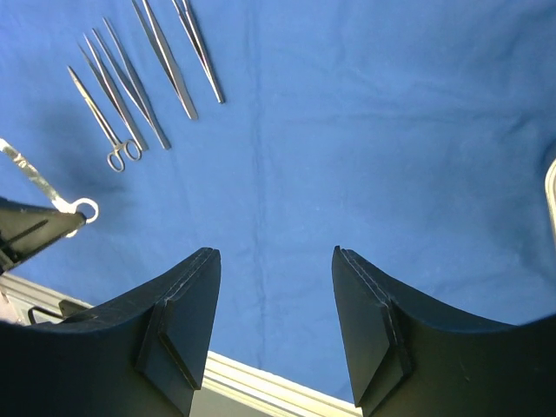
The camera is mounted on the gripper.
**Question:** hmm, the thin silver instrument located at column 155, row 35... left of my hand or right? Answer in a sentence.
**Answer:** With the gripper as reference, the thin silver instrument located at column 155, row 35 sits to the left.

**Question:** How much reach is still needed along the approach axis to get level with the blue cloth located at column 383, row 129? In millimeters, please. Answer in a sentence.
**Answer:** For the fingertips to be even with the blue cloth, the arm must advance 143 millimeters.

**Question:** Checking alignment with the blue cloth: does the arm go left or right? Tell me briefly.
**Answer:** Measured against the claw, the blue cloth lies right.

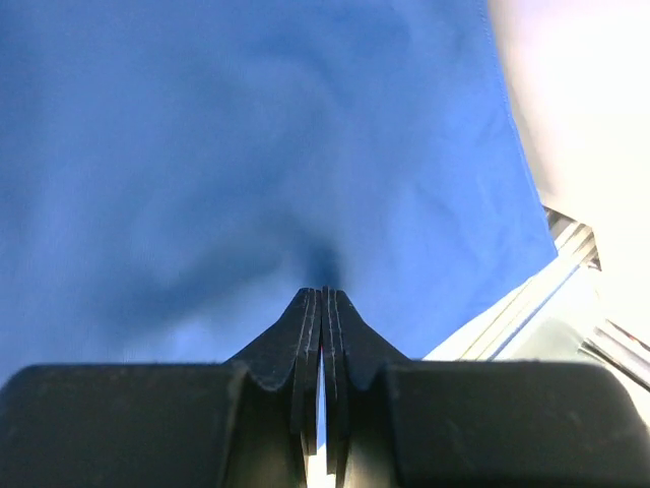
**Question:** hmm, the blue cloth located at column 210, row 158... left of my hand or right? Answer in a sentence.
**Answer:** With the gripper as reference, the blue cloth sits to the left.

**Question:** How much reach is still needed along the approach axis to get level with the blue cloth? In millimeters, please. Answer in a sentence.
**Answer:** For the fingertips to be even with the blue cloth, the arm must advance 30 millimeters.

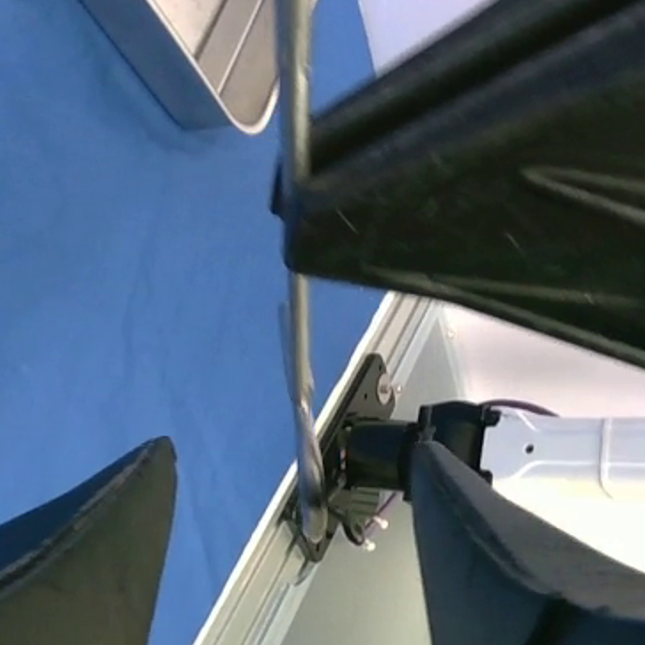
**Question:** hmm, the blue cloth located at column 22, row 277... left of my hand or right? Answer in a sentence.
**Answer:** With the gripper as reference, the blue cloth sits to the left.

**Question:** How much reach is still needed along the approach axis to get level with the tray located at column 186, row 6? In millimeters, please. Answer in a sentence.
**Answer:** For the fingertips to be even with the tray located at column 186, row 6, the arm must advance 346 millimeters.

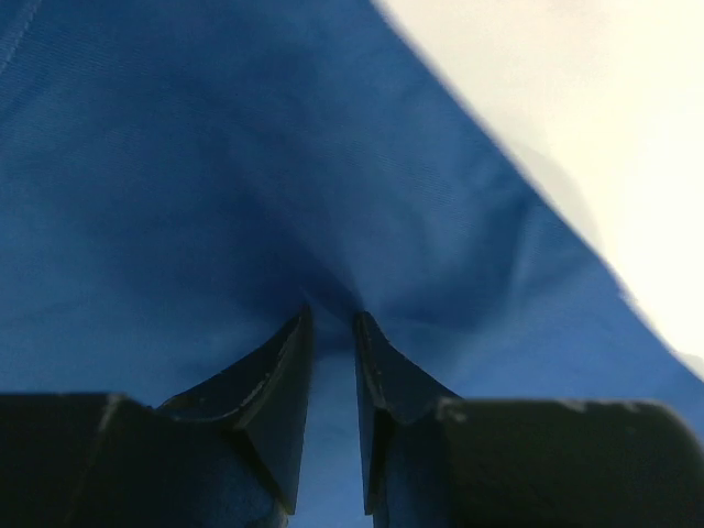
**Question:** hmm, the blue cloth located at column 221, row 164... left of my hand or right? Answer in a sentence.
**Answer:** With the gripper as reference, the blue cloth sits to the left.

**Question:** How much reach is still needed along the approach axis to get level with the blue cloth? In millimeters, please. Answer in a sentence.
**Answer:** For the fingertips to be even with the blue cloth, the arm must advance 17 millimeters.

